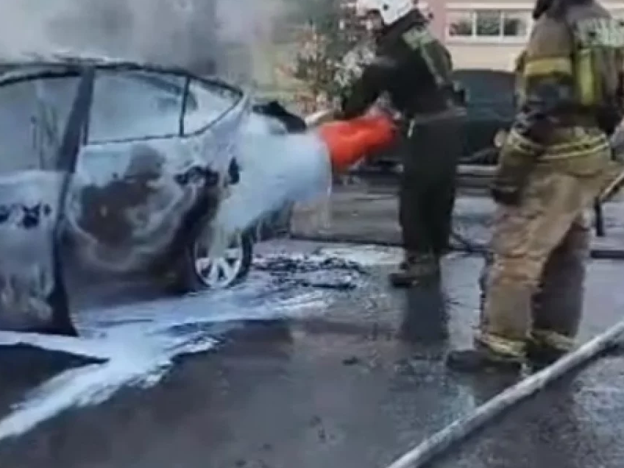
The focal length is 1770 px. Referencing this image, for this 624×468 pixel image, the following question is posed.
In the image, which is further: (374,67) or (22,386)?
(374,67)

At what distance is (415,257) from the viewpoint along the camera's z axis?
10475 mm

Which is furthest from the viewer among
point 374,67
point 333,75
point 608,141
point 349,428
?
point 333,75

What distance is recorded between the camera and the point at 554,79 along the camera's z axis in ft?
23.7

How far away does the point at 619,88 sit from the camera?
289 inches

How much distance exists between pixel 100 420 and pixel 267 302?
308cm

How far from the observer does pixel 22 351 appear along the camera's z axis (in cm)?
782

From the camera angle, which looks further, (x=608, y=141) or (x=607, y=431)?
(x=608, y=141)

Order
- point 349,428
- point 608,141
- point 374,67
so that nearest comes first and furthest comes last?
point 349,428, point 608,141, point 374,67

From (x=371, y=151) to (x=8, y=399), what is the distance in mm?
4179

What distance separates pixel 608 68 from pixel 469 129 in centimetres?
1406

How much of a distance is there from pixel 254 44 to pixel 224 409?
5.80 metres

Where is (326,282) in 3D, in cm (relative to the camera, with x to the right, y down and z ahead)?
(8, 29, 1046)

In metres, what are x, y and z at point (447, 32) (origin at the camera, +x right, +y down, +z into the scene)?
(1.77, -2.63, 23.08)

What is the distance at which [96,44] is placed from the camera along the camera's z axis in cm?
1012

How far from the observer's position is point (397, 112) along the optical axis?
1028 centimetres

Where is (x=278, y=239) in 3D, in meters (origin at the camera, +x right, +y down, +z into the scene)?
(-0.22, 0.04, 11.48)

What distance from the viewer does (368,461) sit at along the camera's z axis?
5810mm

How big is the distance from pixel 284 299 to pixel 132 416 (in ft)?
10.2

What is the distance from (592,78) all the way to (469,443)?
1.87 m

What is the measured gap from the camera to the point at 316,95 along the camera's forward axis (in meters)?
14.8

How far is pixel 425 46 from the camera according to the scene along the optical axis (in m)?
10.0

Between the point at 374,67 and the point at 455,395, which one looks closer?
the point at 455,395
